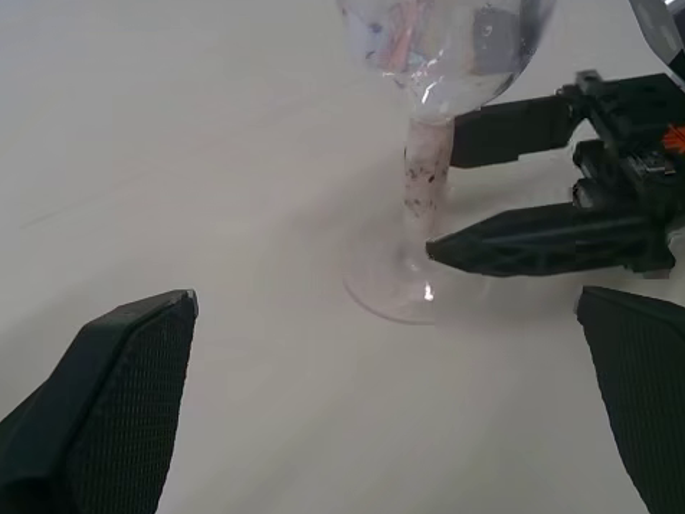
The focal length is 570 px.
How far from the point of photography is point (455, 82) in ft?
0.564

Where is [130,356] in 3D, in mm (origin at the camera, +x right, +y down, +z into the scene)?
(-27, 13, 72)

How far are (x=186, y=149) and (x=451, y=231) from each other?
169mm

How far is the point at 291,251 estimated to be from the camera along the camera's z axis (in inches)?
10.75

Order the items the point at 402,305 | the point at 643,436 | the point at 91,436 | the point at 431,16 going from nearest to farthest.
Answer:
the point at 91,436, the point at 643,436, the point at 431,16, the point at 402,305

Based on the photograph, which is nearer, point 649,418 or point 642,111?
point 649,418

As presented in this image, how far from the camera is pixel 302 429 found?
199 millimetres

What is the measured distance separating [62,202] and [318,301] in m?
0.159

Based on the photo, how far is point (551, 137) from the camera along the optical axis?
0.254 meters

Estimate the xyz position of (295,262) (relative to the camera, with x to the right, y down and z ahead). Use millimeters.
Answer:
(-22, 3, 267)

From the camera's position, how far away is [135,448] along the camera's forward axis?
0.239ft

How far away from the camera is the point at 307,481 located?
18.5cm

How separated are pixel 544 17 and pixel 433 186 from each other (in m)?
0.070

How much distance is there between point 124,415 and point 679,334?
0.072 m

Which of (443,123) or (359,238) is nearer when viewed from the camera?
(443,123)

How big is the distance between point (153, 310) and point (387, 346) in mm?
153

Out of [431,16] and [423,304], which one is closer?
[431,16]

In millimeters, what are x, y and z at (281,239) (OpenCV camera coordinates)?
(-30, -8, 280)

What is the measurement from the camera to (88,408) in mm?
63

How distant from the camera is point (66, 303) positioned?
0.820 feet

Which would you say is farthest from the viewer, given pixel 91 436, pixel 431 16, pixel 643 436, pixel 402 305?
pixel 402 305

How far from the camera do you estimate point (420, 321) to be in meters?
0.237

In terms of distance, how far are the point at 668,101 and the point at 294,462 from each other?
0.603 feet
